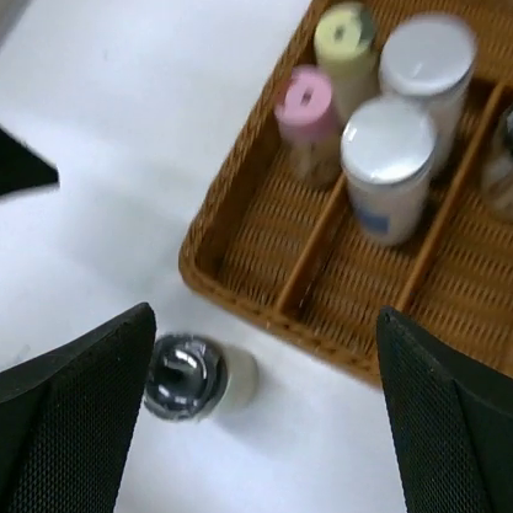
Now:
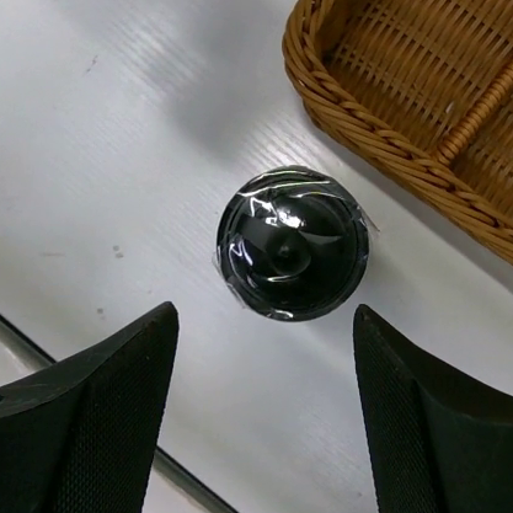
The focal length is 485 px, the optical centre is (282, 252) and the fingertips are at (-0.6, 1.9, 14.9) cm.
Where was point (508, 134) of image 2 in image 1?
[342, 279]
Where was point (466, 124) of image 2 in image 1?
[288, 281]
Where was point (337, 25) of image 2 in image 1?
[217, 244]
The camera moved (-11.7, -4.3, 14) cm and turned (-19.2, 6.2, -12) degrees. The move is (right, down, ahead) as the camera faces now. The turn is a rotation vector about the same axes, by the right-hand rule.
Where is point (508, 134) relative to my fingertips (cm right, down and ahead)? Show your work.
Match in image 1: (342, 279)
Lens distortion: small
With the camera's turn undone = (342, 279) rotated by (19.2, -6.2, 12) degrees = (301, 121)
Shift in x = 301 − 508 = -207 px
Pixels from centre = 301 − 282 = 19 px
Depth = (focal length × move right − pixels from centre × move ahead) ÷ shift = (485 × (-11.7) − 19 × 14) ÷ (-207) = (-5674.5 − 266) ÷ (-207) = -5940.5 ÷ (-207) = 28.7 cm
Right of the camera = (x − centre x) × depth ÷ focal length = (508 − 282) × 28.7 ÷ 485 = 13.4 cm
Down from the camera = (y − centre y) × depth ÷ focal length = (134 − 252) × 28.7 ÷ 485 = -7.0 cm
From the fingertips = (right, down, depth) − fingertips = (13.4, -7.0, 28.7) − (-0.6, 1.9, 14.9) = (14.0, -8.9, 13.8) cm
Between the fingers? no
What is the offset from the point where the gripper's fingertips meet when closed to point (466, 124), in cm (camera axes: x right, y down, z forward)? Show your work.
Match in image 1: (288, 281)
Lens distortion: small
With the camera's turn undone = (288, 281) rotated by (19.2, -6.2, 12) degrees = (246, 111)
Shift in x = 246 − 466 = -220 px
Pixels from centre = 246 − 282 = -36 px
Depth = (focal length × move right − pixels from centre × move ahead) ÷ shift = (485 × (-11.7) − (-36) × 14) ÷ (-220) = (-5674.5 − (-504)) ÷ (-220) = -5170.5 ÷ (-220) = 23.5 cm
Right of the camera = (x − centre x) × depth ÷ focal length = (466 − 282) × 23.5 ÷ 485 = 8.9 cm
Down from the camera = (y − centre y) × depth ÷ focal length = (124 − 252) × 23.5 ÷ 485 = -6.2 cm
From the fingertips = (right, down, depth) − fingertips = (8.9, -6.2, 23.5) − (-0.6, 1.9, 14.9) = (9.5, -8.1, 8.6) cm
Between the fingers? no
